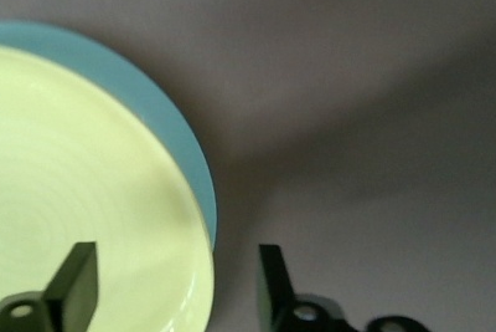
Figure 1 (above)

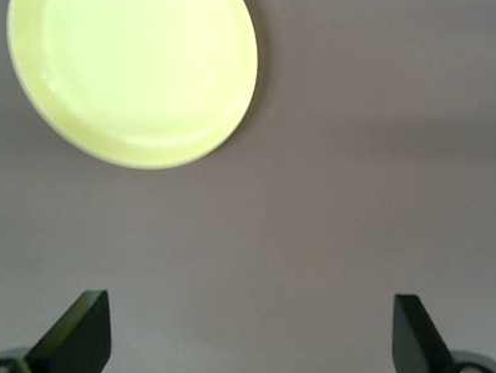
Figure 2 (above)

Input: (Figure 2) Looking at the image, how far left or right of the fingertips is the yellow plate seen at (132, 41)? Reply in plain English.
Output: With respect to the gripper tips, the lateral displacement of the yellow plate seen at (132, 41) is 10.5 centimeters left.
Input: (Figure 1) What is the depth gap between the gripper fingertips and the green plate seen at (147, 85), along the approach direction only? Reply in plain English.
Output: The approach depth from the fingertips to the green plate seen at (147, 85) is about 5.8 centimeters.
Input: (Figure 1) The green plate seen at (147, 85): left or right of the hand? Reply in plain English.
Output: The lateral correction needed for the green plate seen at (147, 85) is to the left.
